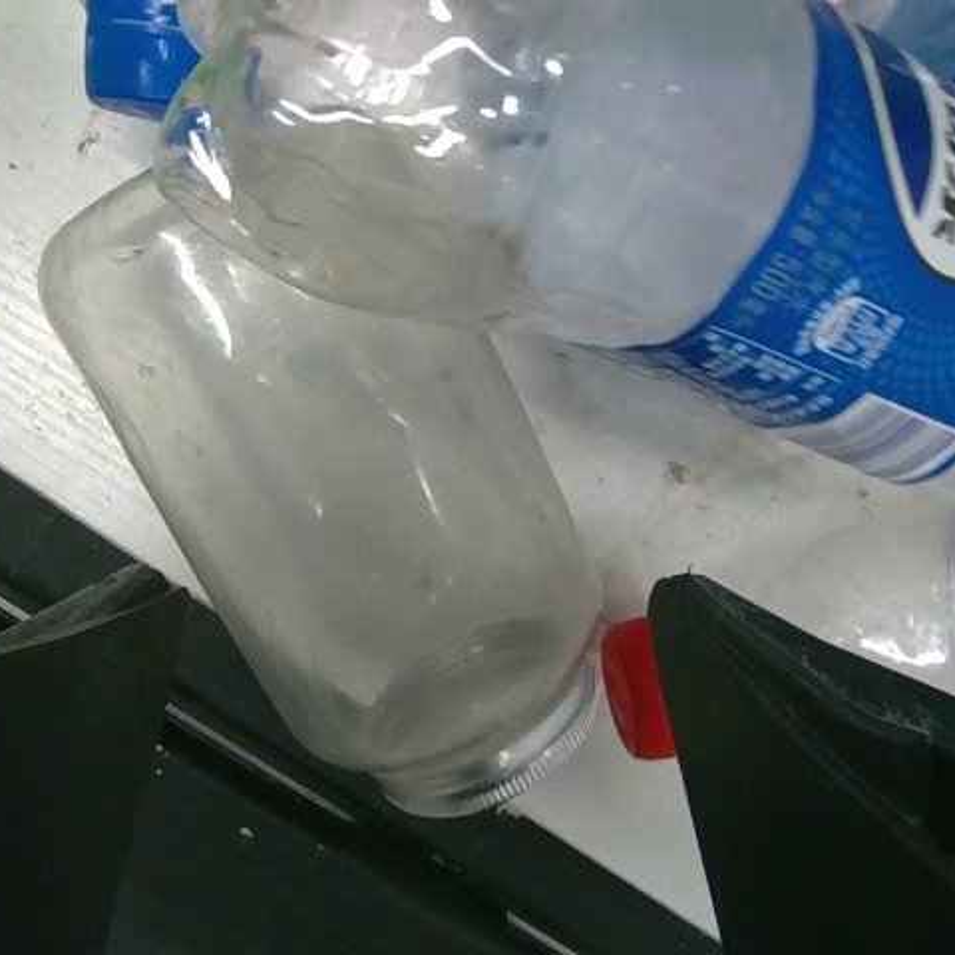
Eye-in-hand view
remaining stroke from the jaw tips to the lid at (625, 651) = 13mm.
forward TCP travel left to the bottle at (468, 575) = 28mm.
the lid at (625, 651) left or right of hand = Right.
